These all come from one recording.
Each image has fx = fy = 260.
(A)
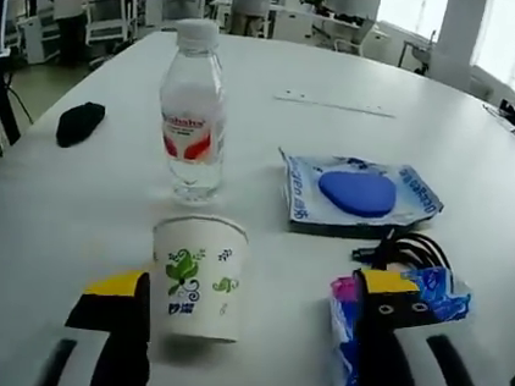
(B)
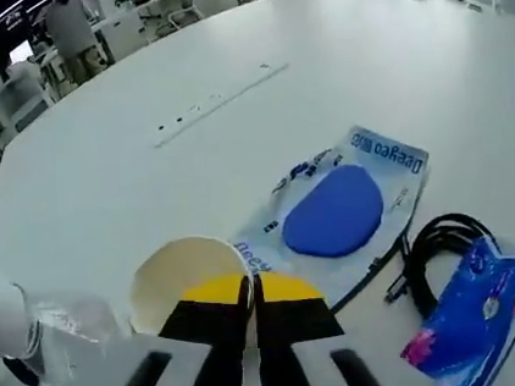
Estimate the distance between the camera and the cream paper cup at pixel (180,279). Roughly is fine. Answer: 13 cm
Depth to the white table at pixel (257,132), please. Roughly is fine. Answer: 33 cm
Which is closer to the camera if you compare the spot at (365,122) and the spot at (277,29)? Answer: the spot at (365,122)
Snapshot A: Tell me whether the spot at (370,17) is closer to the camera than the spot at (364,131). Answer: no
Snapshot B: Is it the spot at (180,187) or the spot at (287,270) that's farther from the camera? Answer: the spot at (180,187)
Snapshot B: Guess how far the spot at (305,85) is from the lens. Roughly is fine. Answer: 38 cm
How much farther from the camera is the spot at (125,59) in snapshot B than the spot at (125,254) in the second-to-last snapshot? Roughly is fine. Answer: 50 cm
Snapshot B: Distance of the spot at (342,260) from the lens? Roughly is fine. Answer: 20 cm
